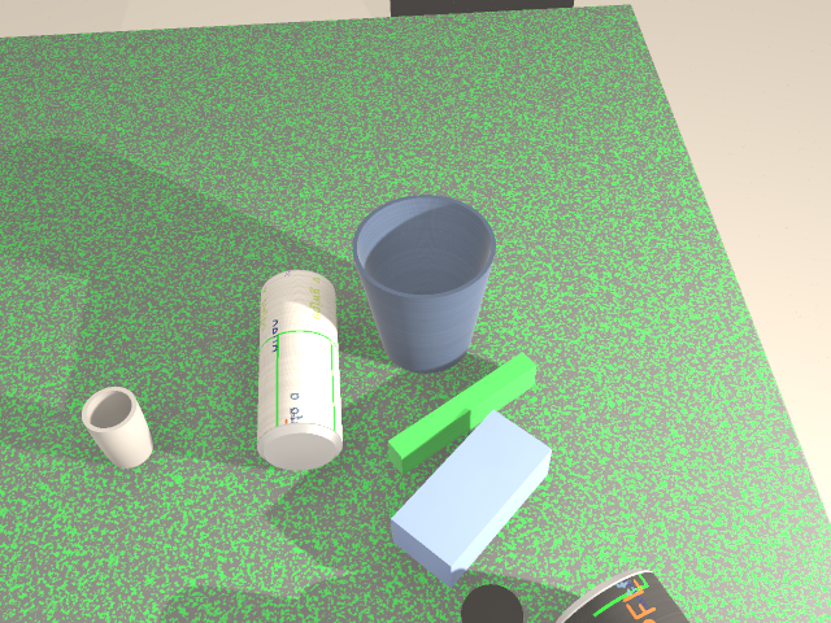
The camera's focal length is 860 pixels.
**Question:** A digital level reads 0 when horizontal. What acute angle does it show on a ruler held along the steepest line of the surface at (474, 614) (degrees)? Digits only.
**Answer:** 0

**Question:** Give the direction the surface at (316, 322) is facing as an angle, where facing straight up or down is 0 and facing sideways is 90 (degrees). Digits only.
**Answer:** 33

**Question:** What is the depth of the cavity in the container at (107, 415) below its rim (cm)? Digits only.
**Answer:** 4

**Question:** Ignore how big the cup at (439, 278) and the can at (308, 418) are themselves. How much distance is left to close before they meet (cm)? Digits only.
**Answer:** 3

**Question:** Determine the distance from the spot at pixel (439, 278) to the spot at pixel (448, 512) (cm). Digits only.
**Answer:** 18

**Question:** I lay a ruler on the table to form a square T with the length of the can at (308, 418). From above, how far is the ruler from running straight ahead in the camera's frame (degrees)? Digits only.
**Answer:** 85

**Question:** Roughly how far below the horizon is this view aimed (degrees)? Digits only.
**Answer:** 50

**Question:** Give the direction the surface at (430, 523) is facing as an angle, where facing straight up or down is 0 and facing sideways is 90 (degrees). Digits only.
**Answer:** 0

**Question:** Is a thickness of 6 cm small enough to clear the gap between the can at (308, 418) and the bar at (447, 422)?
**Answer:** no

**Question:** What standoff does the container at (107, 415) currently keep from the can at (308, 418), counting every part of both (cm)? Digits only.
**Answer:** 7

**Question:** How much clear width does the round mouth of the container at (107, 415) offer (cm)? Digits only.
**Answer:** 3

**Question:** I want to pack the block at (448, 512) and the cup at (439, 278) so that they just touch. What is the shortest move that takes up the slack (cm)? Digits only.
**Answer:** 6

